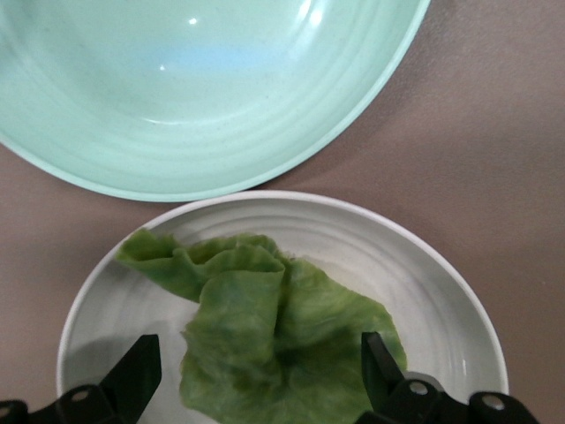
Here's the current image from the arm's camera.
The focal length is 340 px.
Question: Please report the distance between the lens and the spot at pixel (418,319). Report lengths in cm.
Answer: 14.9 centimetres.

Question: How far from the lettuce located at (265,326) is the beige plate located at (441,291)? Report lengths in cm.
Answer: 7.4 centimetres.

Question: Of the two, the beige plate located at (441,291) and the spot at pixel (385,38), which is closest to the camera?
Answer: The spot at pixel (385,38).

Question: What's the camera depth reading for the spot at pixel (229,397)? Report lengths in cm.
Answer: 15.3 centimetres.

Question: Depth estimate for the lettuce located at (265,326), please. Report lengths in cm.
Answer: 14.1 centimetres.

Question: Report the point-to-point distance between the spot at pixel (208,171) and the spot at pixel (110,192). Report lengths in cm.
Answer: 3.8 centimetres.

